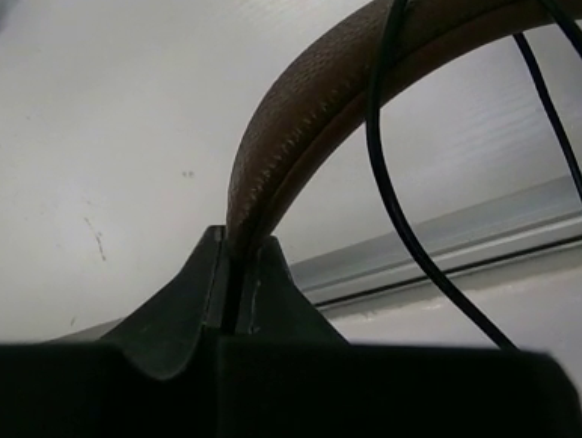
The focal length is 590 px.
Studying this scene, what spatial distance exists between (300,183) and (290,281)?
0.068 ft

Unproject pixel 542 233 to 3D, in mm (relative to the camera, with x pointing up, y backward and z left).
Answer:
(-7, -301, -125)

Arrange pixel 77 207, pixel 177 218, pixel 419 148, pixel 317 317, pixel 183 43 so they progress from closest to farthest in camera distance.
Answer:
pixel 317 317 < pixel 419 148 < pixel 183 43 < pixel 177 218 < pixel 77 207

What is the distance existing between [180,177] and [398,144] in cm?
14.9

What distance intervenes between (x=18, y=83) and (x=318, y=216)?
0.23 meters

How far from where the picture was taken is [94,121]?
1.260 feet

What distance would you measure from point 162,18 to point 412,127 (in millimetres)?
149

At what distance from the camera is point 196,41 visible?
31.7 centimetres

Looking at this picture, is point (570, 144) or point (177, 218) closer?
point (570, 144)

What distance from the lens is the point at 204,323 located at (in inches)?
3.34

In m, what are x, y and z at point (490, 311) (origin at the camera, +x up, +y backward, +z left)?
(-0.051, -0.334, -0.110)

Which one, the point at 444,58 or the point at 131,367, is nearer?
the point at 131,367

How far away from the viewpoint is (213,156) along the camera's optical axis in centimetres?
36.0

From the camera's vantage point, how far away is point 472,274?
33.3 cm

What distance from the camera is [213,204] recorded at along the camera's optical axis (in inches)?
15.05

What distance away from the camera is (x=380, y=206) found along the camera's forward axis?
0.33 m

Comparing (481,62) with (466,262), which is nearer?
(481,62)

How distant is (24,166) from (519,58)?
1.170ft

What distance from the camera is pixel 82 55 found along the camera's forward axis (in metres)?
0.36

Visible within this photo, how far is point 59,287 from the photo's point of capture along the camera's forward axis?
51.6cm

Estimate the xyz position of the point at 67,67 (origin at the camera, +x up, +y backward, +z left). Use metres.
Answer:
(0.097, -0.366, 0.143)

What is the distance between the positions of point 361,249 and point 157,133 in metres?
0.14

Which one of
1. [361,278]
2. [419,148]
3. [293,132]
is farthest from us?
[361,278]
